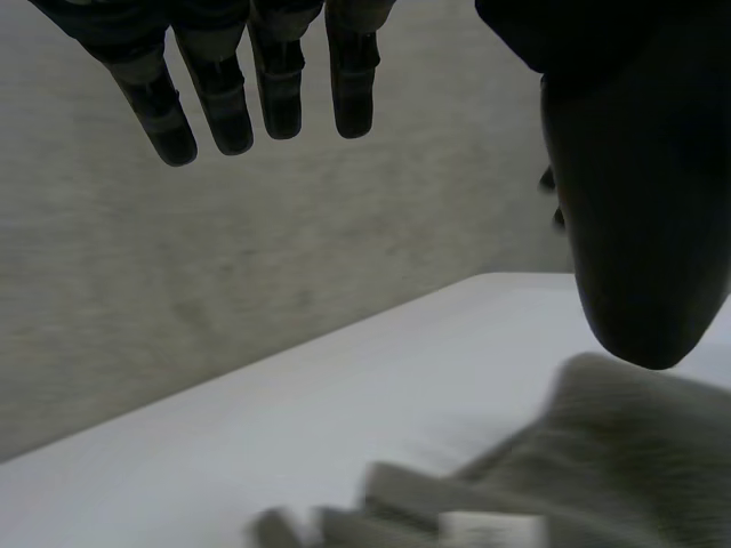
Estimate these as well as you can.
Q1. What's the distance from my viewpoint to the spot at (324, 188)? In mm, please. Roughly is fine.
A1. ~764 millimeters

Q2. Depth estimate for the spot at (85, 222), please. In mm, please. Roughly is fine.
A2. ~560 millimeters

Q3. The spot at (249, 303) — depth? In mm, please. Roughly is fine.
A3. ~691 millimeters

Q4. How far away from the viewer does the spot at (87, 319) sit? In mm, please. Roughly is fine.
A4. ~564 millimeters

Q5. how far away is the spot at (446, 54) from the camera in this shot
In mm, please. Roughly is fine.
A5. ~921 millimeters

